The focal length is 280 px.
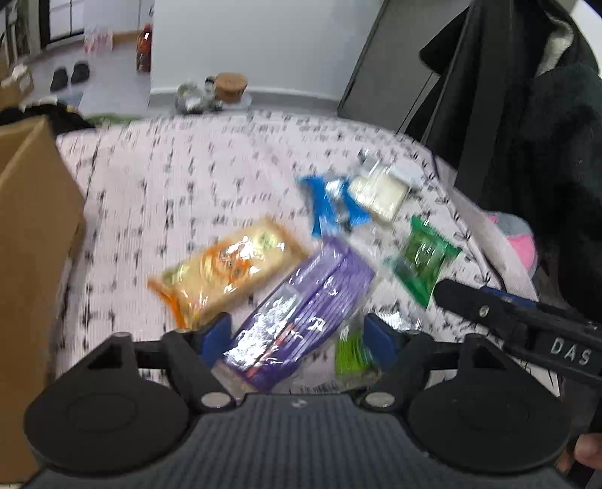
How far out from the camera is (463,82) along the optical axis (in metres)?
0.285

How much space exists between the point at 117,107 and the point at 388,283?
1.401 metres

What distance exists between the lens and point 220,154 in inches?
9.86

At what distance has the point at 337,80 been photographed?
3.973 feet

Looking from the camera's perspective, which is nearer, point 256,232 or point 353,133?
point 256,232

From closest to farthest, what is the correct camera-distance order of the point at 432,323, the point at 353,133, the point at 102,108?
the point at 432,323
the point at 353,133
the point at 102,108

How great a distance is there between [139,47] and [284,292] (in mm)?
1681

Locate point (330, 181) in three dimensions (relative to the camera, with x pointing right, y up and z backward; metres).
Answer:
(0.025, 0.055, -0.214)

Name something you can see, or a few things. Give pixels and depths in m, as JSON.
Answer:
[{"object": "orange packet", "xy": [226, 271], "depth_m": 0.169}, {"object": "purple packet", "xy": [301, 316], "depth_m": 0.156}, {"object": "small light-green packet", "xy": [352, 356], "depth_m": 0.174}, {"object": "green packet", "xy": [421, 260], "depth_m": 0.210}, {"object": "blue packet", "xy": [331, 207], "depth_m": 0.206}, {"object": "white packet", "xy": [380, 196], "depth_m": 0.239}]

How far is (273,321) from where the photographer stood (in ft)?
0.501

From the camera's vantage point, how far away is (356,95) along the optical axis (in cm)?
120.5

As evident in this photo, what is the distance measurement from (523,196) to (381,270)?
221mm

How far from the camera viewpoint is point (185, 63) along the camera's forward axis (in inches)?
37.24

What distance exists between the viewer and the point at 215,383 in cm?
6.7

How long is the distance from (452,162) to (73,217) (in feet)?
1.437

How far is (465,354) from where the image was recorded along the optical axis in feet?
0.247

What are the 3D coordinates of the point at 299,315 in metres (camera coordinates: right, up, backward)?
(0.001, -0.036, -0.156)

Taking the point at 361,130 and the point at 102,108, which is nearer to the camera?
the point at 361,130
